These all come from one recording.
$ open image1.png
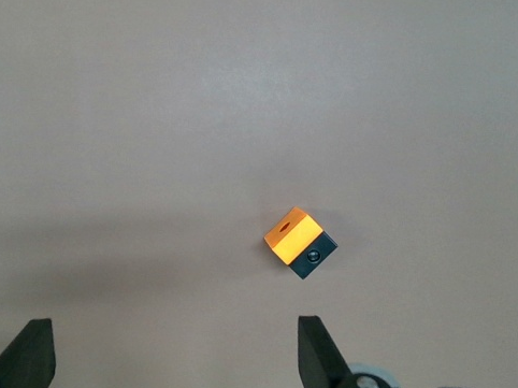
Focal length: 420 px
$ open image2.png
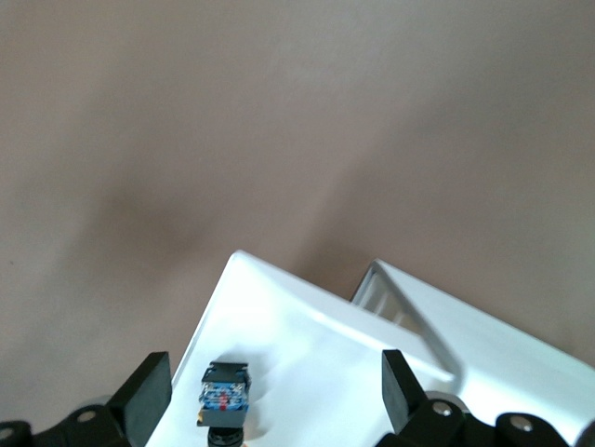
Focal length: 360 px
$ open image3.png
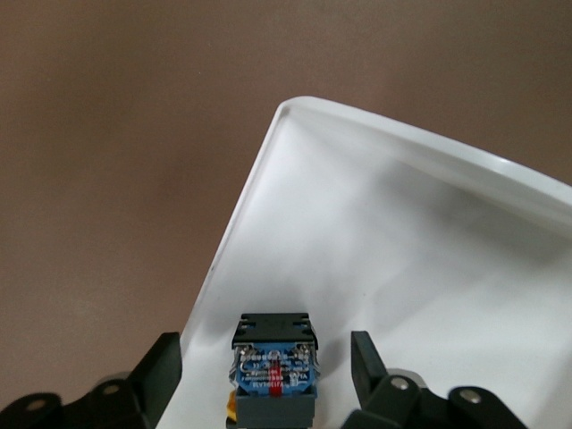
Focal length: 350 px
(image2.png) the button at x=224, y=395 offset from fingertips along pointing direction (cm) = 10
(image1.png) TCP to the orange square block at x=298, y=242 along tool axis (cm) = 41
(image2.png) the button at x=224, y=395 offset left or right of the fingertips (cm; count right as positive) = -5
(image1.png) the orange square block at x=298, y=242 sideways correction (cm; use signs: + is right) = +15
